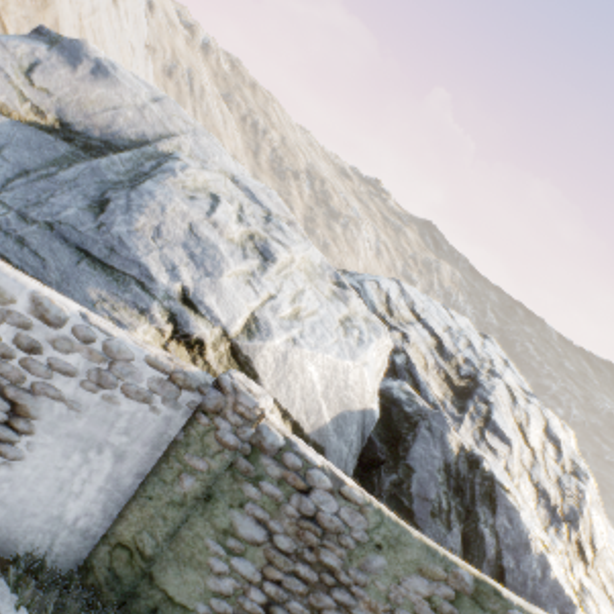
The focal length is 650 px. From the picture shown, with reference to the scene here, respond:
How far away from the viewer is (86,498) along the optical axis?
7.48m

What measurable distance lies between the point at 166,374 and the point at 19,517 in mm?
2360

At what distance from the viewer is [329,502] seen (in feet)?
25.3

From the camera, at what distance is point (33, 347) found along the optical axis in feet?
22.6

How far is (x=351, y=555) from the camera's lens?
25.6 ft

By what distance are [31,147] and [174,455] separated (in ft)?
18.5

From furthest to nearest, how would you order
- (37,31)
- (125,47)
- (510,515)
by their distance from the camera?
1. (125,47)
2. (37,31)
3. (510,515)

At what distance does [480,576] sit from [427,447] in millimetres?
3412

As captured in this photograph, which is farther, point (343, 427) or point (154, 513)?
point (343, 427)

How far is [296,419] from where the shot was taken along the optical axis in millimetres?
10034

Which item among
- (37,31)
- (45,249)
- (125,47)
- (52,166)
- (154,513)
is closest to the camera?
(154,513)

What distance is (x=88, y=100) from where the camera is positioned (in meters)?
12.2

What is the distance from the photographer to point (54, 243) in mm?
8431

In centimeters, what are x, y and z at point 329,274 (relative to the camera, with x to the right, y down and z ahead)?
(46, -60, 1344)

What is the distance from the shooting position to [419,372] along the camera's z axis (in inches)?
608

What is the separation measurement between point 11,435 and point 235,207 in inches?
248

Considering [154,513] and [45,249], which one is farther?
[45,249]

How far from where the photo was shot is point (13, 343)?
269 inches

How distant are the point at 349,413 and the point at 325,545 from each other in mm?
3563

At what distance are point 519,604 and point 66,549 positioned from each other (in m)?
5.67

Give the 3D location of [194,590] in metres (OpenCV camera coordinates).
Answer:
(-1.36, 3.47, 7.70)

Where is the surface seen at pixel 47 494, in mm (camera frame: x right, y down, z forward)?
(-2964, 2176, 7345)

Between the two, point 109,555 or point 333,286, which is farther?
point 333,286
